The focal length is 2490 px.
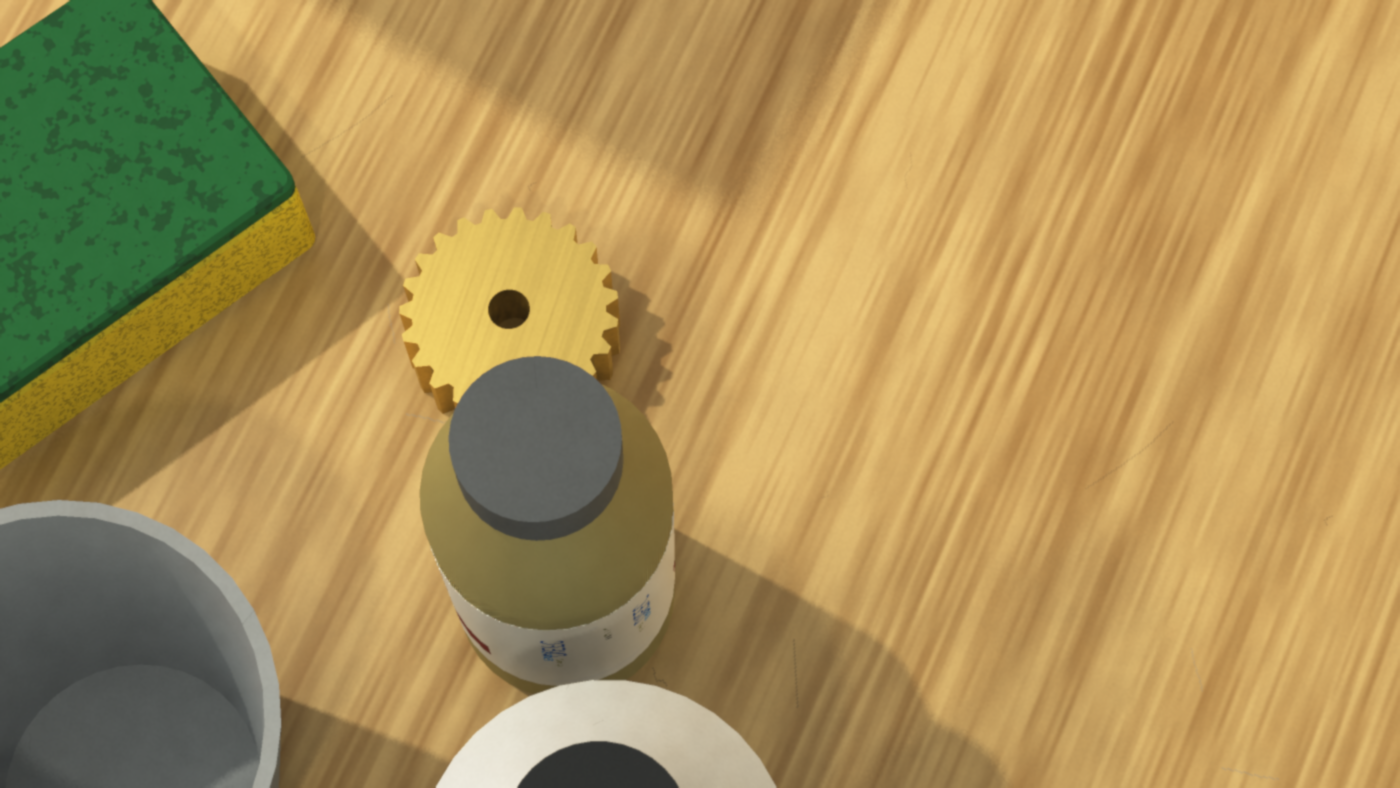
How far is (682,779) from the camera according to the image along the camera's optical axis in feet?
1.369

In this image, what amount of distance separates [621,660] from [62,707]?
0.397ft

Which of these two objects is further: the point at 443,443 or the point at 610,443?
the point at 443,443

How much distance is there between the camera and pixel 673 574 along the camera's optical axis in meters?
0.516

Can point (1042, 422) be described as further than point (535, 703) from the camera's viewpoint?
Yes

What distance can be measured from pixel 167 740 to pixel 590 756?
0.163 meters

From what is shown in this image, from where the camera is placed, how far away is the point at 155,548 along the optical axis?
1.538 ft

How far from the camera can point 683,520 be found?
0.548 metres

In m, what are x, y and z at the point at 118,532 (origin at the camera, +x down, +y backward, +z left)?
(0.026, -0.468, 0.109)

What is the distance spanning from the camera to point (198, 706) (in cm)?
53.1

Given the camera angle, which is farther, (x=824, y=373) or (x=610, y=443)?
(x=824, y=373)

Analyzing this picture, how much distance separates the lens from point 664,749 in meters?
0.422

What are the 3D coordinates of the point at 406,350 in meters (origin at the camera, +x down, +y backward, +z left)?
(-0.010, -0.559, 0.066)

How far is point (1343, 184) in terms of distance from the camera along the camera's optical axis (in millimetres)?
573

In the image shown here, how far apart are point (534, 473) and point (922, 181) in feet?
0.576

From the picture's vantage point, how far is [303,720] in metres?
0.534

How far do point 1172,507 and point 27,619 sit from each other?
0.804 feet
